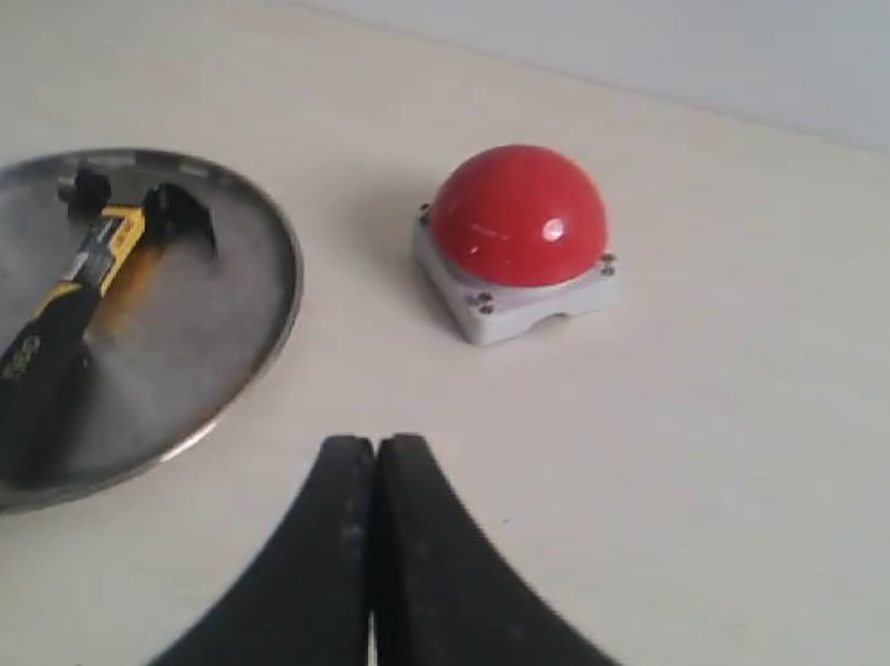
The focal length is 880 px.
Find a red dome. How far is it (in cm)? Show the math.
Position in the image: (519, 213)
Edges: (432, 225), (602, 207)
Apparent size = sqrt((602 - 432)^2 + (225 - 207)^2) = 171 px
Physical size: about 8.6 cm
Distance = focal length * physical size / apparent size = 880 * 8.6 / 171 = 44.3 cm
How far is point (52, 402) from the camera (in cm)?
44.2
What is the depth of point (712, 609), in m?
0.353
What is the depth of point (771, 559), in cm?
36.7
